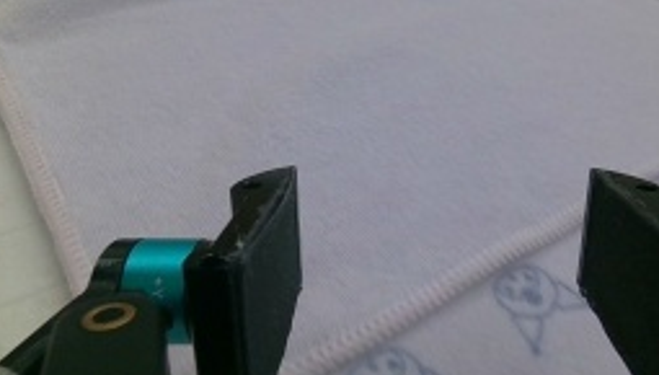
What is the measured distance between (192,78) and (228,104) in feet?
0.07

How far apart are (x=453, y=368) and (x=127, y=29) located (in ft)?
0.63

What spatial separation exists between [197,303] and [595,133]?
0.679 feet

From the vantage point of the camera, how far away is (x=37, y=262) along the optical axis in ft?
0.52

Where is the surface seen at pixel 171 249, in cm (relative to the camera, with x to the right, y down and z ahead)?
(-2.2, 0.9, 8.1)

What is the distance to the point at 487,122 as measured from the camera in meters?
0.23

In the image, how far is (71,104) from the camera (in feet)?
0.68

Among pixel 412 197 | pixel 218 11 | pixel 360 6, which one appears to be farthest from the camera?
pixel 360 6

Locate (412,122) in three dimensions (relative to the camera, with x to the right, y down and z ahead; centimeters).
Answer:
(3.3, -2.6, 22.1)

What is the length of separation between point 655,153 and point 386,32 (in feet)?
0.44

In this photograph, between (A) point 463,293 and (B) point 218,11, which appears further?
(B) point 218,11

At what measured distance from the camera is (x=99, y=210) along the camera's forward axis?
6.88 inches

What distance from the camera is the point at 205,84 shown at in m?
0.23

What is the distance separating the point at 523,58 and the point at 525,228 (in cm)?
11.7

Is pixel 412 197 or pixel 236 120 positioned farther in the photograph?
pixel 236 120

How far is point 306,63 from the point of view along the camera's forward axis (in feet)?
0.80

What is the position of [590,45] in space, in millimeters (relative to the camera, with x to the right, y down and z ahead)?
(140, -76, 287)

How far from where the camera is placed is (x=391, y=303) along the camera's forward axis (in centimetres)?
15.9

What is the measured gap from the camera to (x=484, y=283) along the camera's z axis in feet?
0.55

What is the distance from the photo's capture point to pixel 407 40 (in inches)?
10.52

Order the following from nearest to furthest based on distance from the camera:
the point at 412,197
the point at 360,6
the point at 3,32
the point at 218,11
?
the point at 412,197 < the point at 3,32 < the point at 218,11 < the point at 360,6

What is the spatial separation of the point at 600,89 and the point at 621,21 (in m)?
0.09

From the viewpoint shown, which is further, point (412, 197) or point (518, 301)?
point (412, 197)
